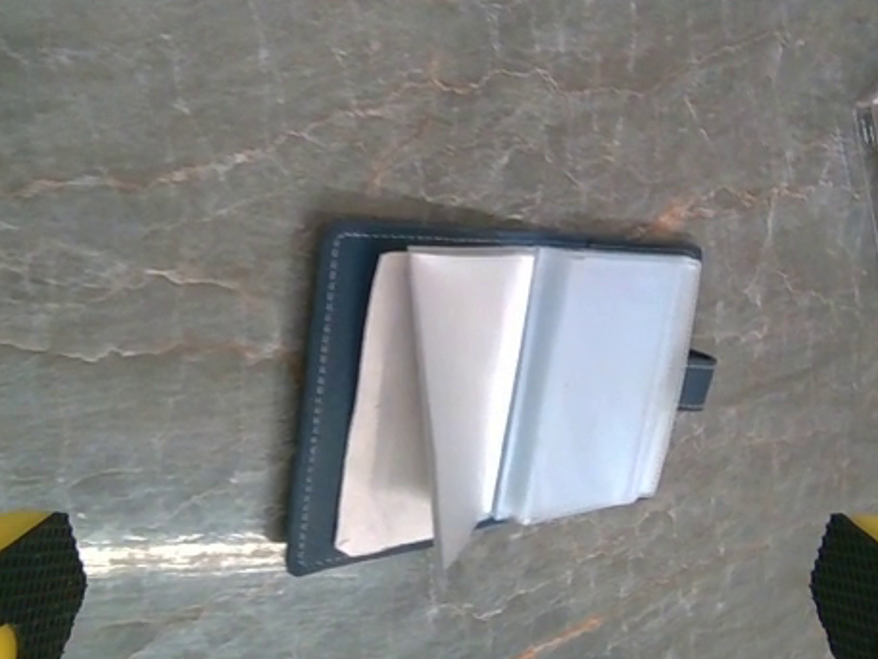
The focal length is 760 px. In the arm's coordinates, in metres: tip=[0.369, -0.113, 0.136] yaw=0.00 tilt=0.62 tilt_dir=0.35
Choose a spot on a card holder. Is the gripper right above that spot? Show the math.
Card holder: pixel (354, 246)
Where the gripper would land: (180, 308)
Gap right in the image ≈ 0.045 m
Gap up in the image ≈ 0.011 m
Image right, in the arm's axes = (cos(yaw), sin(yaw)) = (cos(0.00), sin(0.00)) = (1.000, 0.000)
Image up, in the arm's axes = (-sin(yaw), cos(yaw)) = (0.000, 1.000)
Move = gap right × image right + gap up × image up = 0.045 × (1.000, 0.000) + 0.011 × (0.000, 1.000) = (0.045, 0.011) m
Goal = tip + move = (0.369, -0.113) + (0.045, 0.011) = (0.414, -0.102) m
Distance to move = √(0.045² + 0.011²) = 0.046 m
Lined up (within 0.02 m)? 0.046 ≥ 0.02, so no
